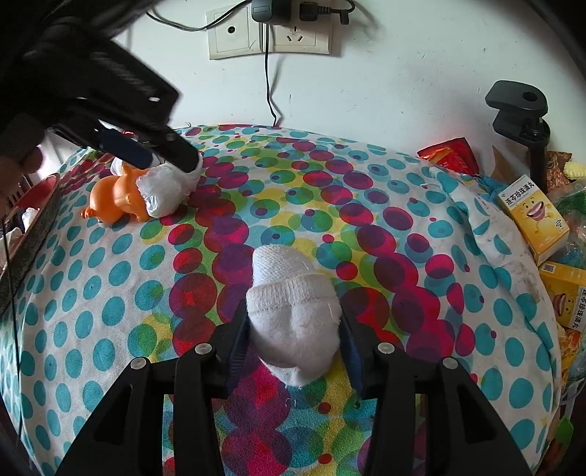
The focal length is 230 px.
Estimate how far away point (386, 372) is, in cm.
6.3
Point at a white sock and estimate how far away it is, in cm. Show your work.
Pixel: (293, 304)
Edges: (249, 315), (340, 315)
Span in the image = 340 - 249 = 91 px
Real span: about 4.0 cm
Distance = focal length * real span / span in the image = 230 * 4.0 / 91 = 10.1 cm
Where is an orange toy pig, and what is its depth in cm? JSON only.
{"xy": [114, 195], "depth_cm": 15.3}
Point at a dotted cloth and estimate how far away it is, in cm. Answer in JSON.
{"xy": [422, 258], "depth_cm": 15.0}
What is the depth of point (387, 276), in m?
0.142
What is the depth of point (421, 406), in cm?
8.5
